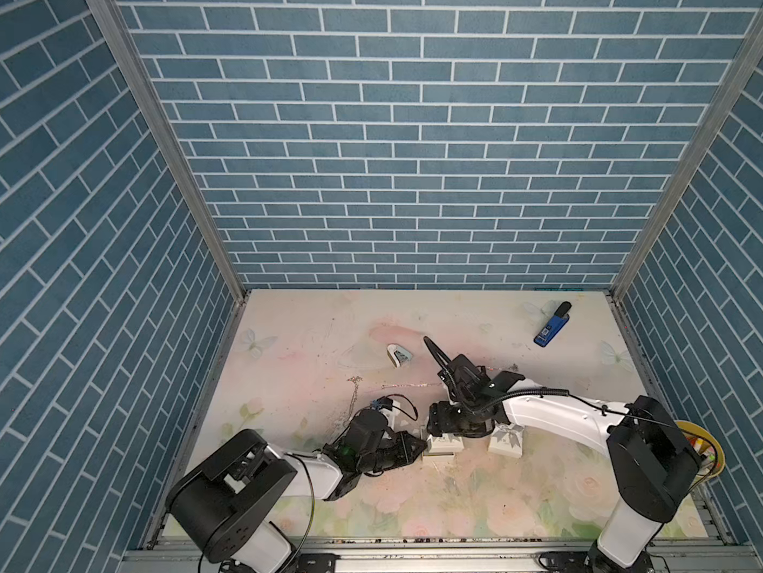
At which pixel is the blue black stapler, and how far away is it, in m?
(560, 316), 1.121 m
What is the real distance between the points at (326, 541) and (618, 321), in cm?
99.8
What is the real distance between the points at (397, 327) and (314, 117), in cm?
56.6
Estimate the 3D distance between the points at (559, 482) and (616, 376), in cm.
35.8
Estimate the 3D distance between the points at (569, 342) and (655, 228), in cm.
38.1
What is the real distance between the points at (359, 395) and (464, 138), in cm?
66.2
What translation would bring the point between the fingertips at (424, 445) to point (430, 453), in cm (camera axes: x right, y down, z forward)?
1.1, 1.3, -1.6
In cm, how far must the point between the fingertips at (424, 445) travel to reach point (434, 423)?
10.8
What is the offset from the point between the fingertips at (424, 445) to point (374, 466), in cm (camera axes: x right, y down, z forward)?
-10.1, 0.5, -12.0
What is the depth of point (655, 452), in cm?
51.3
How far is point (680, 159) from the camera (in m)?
0.948
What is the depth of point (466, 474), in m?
0.882
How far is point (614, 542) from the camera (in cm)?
62.2
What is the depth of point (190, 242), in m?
1.015
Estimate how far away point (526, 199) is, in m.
1.027
